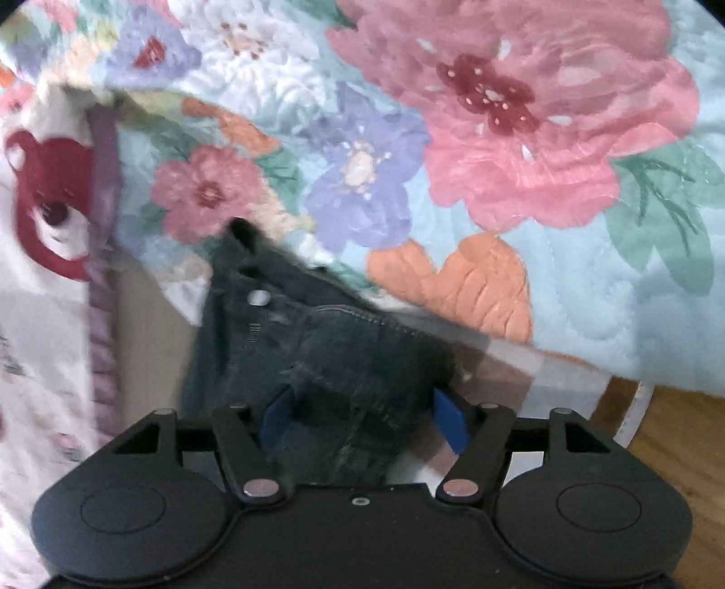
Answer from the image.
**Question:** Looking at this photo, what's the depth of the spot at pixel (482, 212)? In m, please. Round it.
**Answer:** about 0.14 metres

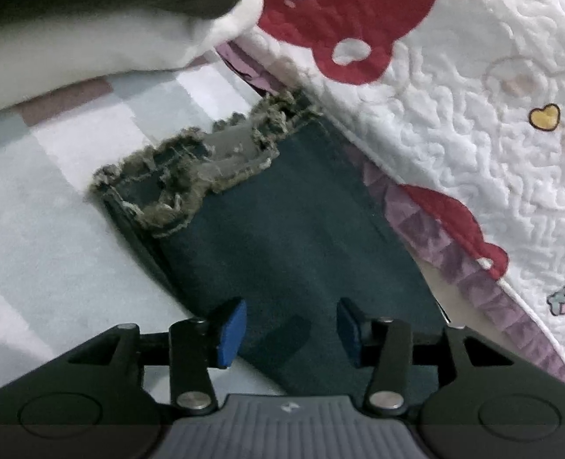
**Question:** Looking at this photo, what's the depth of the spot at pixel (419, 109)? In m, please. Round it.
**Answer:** about 0.31 metres

